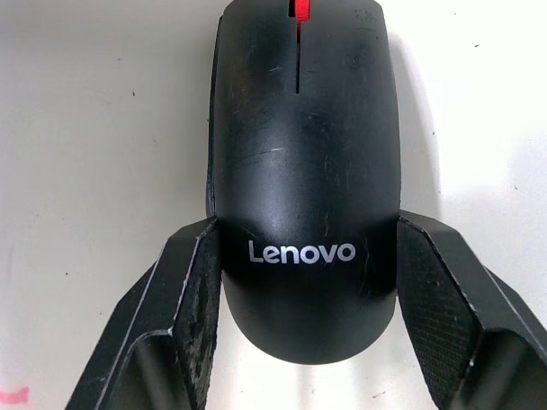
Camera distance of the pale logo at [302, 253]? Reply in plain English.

The z-distance from the camera to the pale logo at [302, 253] is 0.084 m.

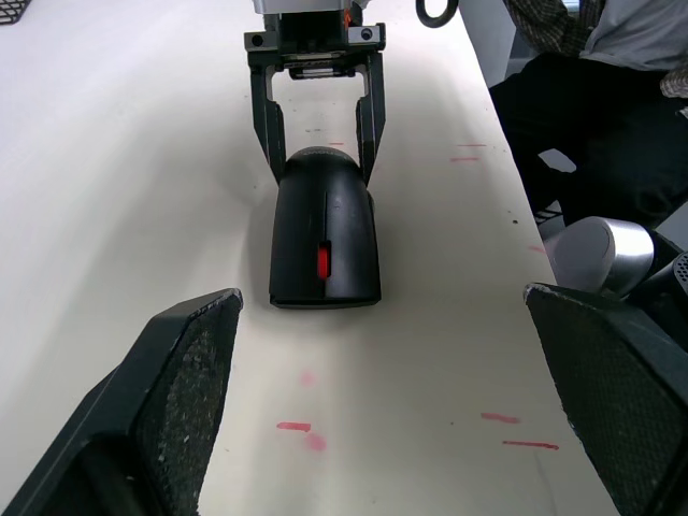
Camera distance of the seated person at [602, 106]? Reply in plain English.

The z-distance from the camera to the seated person at [602, 106] is 0.921 m.

